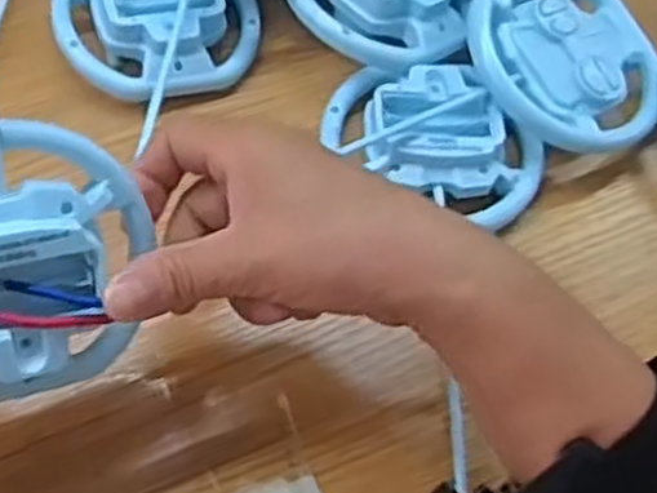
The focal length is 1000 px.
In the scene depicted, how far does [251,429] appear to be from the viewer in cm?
41.9

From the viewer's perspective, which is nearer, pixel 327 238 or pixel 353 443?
pixel 327 238

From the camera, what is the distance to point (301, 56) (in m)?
0.522

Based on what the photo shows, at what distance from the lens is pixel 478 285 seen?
0.323 m

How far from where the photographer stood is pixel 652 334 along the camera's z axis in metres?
0.464

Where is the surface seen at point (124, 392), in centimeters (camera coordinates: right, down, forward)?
(-8.7, 6.3, 42.3)

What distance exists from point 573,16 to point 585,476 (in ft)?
0.834

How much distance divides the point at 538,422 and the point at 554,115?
0.186 m

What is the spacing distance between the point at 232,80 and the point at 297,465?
195 mm

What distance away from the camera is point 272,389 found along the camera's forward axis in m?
0.430

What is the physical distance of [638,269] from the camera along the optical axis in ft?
1.578

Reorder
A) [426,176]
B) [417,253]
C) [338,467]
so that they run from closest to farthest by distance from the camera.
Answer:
[417,253], [338,467], [426,176]

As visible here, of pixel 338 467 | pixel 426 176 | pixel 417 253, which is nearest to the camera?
pixel 417 253

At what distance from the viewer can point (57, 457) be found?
0.405 meters

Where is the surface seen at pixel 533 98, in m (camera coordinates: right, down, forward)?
(0.095, -0.069, 0.475)

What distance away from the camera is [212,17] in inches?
19.34

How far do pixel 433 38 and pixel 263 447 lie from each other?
0.724 ft

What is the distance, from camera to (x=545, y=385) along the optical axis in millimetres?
330

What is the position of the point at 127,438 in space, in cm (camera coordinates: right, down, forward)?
(-8.4, 8.0, 41.3)

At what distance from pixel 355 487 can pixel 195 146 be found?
0.506 feet

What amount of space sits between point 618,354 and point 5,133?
0.214 meters

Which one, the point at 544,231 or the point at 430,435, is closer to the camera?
the point at 430,435

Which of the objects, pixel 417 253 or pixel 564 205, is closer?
pixel 417 253
